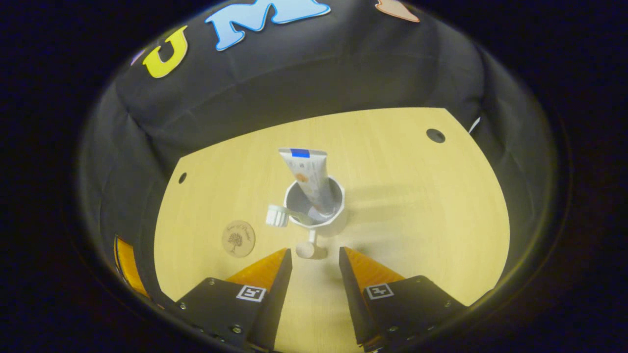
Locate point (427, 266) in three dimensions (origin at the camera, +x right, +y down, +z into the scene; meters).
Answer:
(0.192, 0.166, 0.178)

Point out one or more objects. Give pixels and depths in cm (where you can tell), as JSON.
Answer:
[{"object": "cup", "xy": [327, 215]}, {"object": "desk", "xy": [417, 196], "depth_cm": 25.7}, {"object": "coaster", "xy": [238, 238], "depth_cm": 28.9}]

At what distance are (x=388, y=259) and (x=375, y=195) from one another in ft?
0.444

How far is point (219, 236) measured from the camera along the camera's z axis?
30.3cm

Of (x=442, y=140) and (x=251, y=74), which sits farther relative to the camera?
(x=251, y=74)

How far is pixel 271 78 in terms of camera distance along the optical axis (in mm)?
356

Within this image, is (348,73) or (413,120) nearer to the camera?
(348,73)

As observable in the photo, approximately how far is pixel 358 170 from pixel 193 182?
53.8 cm

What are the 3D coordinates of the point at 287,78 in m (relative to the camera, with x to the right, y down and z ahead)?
(-0.076, -0.331, 0.356)

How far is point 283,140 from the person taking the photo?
44.3cm

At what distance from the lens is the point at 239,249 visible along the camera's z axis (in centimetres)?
27.5

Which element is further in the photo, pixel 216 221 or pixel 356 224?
pixel 216 221

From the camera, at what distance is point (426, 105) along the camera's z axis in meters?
0.389

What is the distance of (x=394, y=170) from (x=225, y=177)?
1.441 ft

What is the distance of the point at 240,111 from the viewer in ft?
1.491

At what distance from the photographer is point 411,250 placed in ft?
0.675

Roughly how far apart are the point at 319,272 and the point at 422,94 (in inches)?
24.60

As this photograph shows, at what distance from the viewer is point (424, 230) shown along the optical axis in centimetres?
21.8
